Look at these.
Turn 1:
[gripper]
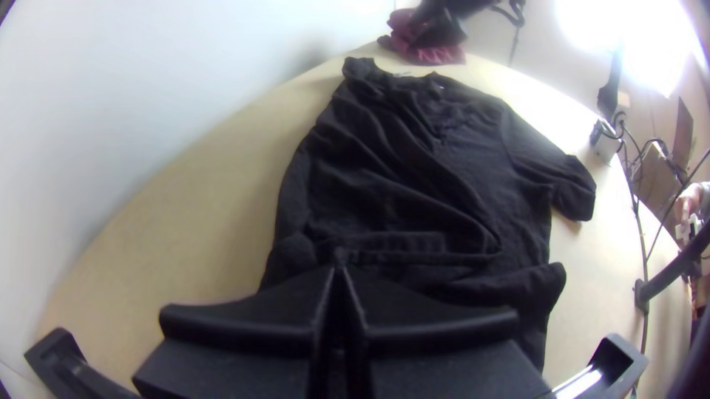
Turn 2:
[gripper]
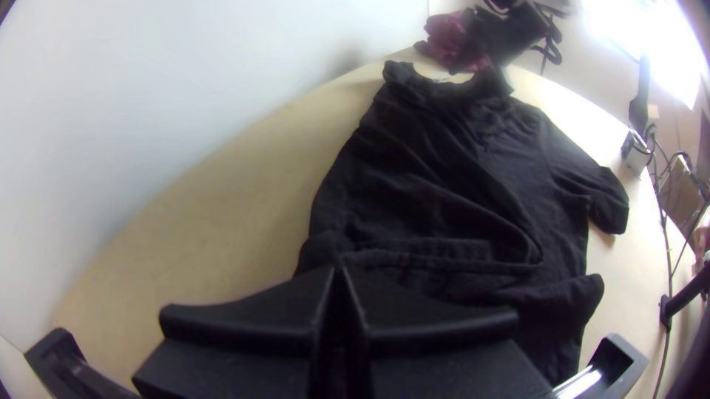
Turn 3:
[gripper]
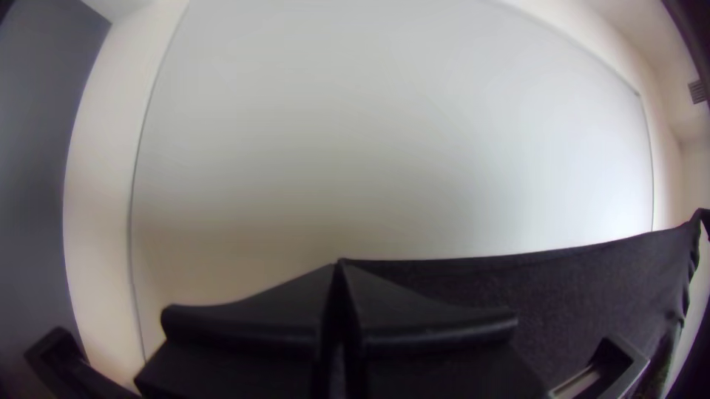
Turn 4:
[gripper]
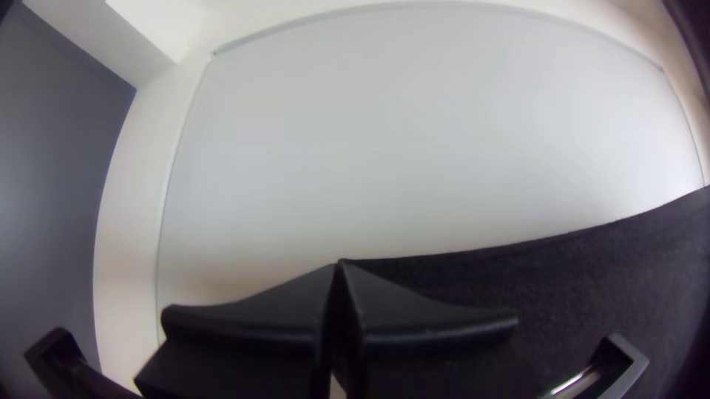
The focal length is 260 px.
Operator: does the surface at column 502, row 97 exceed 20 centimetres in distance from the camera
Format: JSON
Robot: {"estimate": true}
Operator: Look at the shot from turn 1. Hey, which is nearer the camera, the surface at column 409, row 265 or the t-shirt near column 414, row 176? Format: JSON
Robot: {"estimate": "surface at column 409, row 265"}
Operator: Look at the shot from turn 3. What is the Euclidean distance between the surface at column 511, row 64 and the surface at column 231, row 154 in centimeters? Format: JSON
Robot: {"estimate_cm": 67.6}
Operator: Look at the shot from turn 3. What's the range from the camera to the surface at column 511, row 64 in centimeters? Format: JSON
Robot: {"estimate_cm": 43.6}
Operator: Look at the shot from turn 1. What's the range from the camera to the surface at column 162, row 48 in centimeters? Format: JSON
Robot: {"estimate_cm": 31.4}
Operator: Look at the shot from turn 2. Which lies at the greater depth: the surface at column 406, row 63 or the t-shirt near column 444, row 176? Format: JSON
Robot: {"estimate": "surface at column 406, row 63"}
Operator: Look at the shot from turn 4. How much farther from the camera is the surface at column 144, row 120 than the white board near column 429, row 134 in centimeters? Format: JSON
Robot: {"estimate_cm": 33.1}
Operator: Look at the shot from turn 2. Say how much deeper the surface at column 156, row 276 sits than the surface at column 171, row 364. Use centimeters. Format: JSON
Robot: {"estimate_cm": 20.0}
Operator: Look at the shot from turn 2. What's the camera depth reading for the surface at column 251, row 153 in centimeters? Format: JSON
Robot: {"estimate_cm": 35.4}
